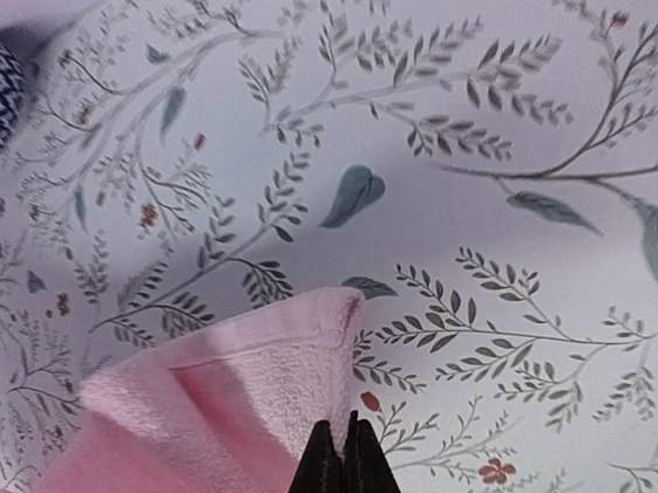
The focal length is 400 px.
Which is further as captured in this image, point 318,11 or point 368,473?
point 318,11

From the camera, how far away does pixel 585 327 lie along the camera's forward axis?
13.1 cm

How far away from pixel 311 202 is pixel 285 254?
26mm

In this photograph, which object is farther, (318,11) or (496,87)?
(318,11)

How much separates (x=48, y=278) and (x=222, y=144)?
0.179 m

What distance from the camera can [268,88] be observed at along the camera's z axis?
0.181m

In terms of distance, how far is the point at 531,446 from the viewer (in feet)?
0.447

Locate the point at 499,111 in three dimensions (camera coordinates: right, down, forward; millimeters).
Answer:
(68, -54, 144)

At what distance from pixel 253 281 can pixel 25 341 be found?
0.240 metres

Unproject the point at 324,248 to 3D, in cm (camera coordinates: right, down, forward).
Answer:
(-0.2, 0.1, 16.9)

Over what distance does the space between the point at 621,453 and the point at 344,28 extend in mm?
228

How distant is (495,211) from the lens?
0.476 feet

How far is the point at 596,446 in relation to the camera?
0.414ft

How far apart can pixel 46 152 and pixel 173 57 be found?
5.54 inches

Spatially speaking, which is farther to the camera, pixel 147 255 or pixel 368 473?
pixel 147 255

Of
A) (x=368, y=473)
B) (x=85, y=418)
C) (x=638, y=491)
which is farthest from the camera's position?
(x=85, y=418)

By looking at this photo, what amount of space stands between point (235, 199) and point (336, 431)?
126 mm

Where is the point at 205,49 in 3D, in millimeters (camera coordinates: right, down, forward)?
(-69, -108, 196)

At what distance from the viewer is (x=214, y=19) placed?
0.640ft

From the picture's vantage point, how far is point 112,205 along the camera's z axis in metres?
0.217

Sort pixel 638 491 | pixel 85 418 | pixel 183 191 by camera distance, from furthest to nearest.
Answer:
pixel 85 418
pixel 183 191
pixel 638 491

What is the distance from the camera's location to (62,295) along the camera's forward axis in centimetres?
23.6

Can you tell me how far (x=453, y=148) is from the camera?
0.496ft
